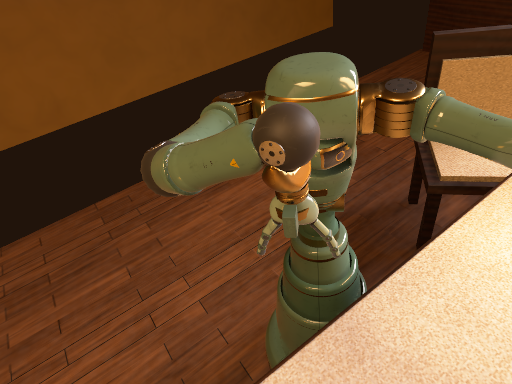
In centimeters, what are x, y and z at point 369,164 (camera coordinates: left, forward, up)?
(-81.9, 243.3, 19.8)

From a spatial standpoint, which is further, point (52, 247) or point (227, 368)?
point (52, 247)

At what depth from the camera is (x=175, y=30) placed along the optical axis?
4.014 m

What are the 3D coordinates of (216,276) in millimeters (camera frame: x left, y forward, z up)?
(218, 1859, -466)

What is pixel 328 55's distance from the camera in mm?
667

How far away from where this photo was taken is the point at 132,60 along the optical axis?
389.3 centimetres

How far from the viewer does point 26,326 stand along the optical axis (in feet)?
5.874

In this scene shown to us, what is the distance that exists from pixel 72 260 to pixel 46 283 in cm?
18.7

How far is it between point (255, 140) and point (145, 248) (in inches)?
77.04

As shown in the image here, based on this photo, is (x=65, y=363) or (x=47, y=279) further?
(x=47, y=279)

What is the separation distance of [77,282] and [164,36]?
3.094 metres

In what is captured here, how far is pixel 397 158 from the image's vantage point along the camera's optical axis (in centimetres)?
243.9

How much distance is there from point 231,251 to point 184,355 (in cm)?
62.3

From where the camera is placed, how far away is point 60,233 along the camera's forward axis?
2.350m

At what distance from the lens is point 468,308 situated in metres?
0.720

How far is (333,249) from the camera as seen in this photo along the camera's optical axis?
42.3cm

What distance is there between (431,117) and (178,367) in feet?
4.731

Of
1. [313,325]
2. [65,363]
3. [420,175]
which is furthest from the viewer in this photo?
[420,175]

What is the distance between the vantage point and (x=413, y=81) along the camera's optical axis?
0.640 meters

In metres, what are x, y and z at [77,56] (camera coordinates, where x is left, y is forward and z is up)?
(1.889, 3.568, 1.434)

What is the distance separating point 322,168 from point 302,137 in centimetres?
40.7

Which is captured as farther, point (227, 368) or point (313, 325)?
point (227, 368)

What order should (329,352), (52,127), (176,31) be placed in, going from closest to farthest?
1. (329,352)
2. (52,127)
3. (176,31)
